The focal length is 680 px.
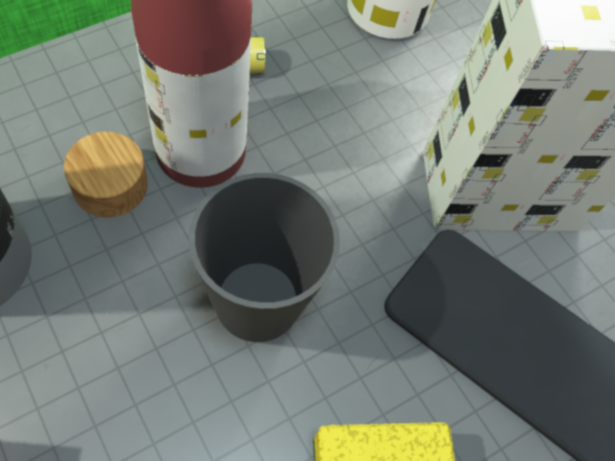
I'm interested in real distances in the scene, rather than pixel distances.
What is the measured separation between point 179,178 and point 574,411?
28.2cm

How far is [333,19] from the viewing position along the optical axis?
1.756 feet

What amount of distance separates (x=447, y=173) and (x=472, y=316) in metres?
0.090

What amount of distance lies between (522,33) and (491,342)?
18.6cm

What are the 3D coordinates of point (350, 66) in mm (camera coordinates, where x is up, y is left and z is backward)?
(124, -32, -515)

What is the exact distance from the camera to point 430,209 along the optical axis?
46.6cm

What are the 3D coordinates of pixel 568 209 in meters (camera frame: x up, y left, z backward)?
(0.013, -0.165, -0.441)

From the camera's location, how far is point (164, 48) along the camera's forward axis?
336mm

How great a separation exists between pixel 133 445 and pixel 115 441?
10 millimetres

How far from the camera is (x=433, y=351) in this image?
1.371 ft

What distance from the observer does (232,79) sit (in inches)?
14.50

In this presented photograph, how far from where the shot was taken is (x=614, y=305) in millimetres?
448

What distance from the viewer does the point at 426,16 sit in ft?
1.710

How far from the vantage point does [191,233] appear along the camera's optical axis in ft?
1.112

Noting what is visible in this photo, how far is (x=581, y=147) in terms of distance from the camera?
376 millimetres

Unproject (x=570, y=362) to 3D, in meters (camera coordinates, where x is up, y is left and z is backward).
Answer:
(-0.080, -0.158, -0.418)

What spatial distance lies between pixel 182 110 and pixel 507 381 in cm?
24.7
